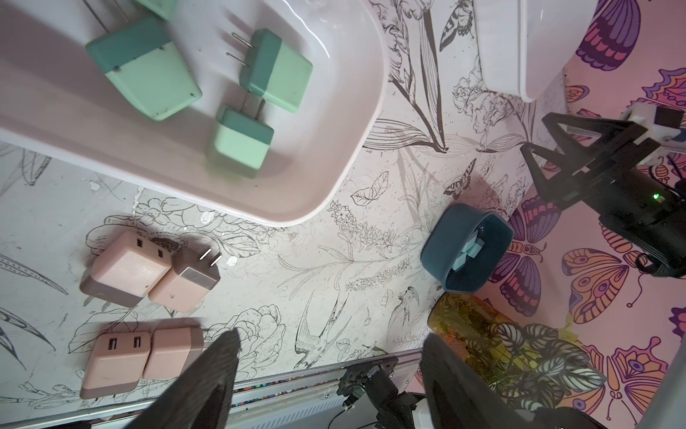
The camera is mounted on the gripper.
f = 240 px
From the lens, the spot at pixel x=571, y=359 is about 0.421m away.
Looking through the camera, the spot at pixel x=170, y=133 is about 0.184m away.
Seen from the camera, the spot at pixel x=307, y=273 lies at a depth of 0.333m.
